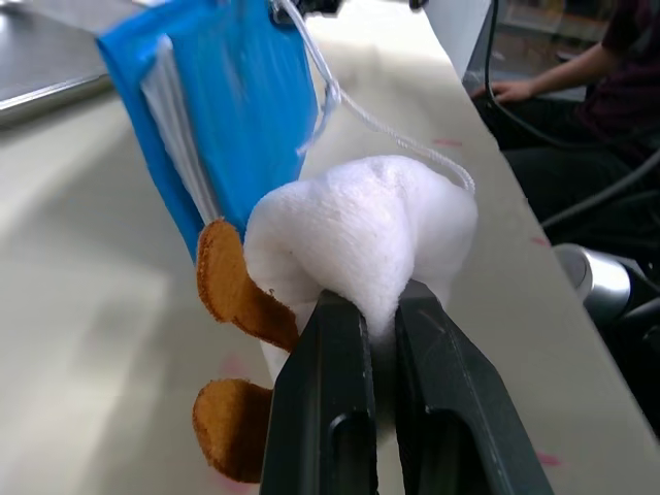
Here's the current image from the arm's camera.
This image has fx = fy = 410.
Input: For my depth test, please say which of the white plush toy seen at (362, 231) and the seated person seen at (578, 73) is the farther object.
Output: The seated person
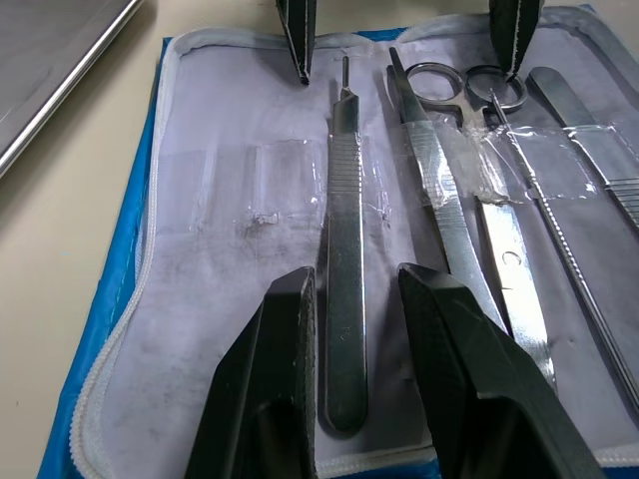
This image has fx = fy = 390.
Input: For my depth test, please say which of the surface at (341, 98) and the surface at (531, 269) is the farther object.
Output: The surface at (341, 98)
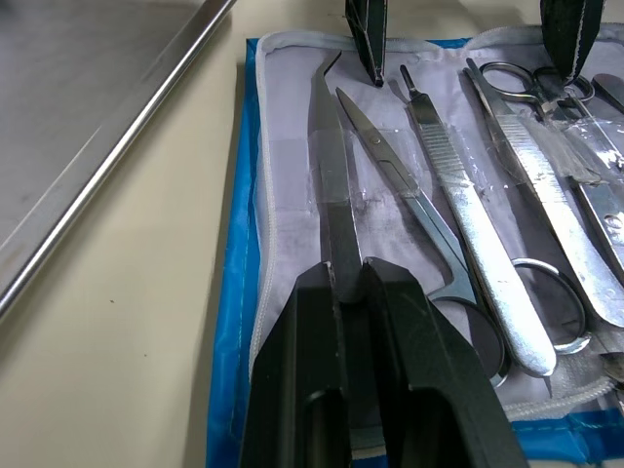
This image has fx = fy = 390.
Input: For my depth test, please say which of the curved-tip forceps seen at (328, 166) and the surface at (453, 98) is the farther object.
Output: The surface at (453, 98)
